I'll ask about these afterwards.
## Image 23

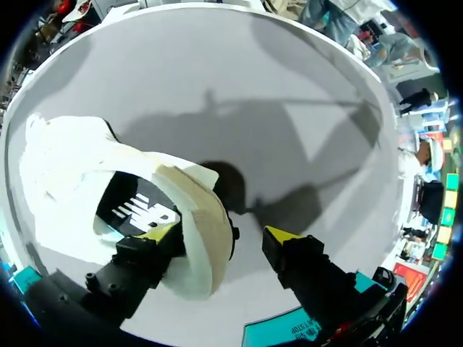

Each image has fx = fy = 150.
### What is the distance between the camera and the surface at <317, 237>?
202 mm.

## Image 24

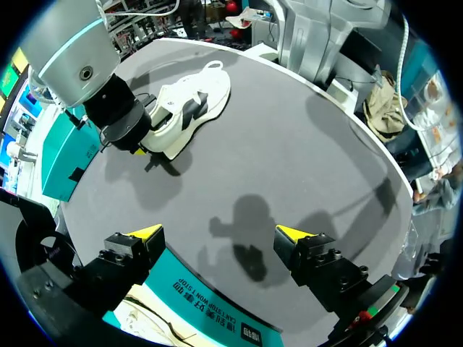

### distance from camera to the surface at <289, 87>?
400 mm.

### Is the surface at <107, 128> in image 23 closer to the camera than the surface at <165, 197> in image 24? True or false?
True.

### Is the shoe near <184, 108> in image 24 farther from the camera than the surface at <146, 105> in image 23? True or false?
True.

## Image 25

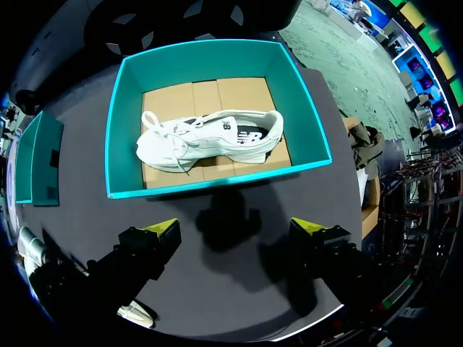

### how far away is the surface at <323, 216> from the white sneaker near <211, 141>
350 mm.

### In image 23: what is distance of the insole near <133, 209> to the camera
138 mm.

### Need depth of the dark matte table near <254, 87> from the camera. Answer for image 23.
171 mm.

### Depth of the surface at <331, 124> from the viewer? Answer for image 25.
414 mm.

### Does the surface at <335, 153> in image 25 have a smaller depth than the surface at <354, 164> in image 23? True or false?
False.

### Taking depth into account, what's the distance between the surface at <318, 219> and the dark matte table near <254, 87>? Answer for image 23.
213 mm.

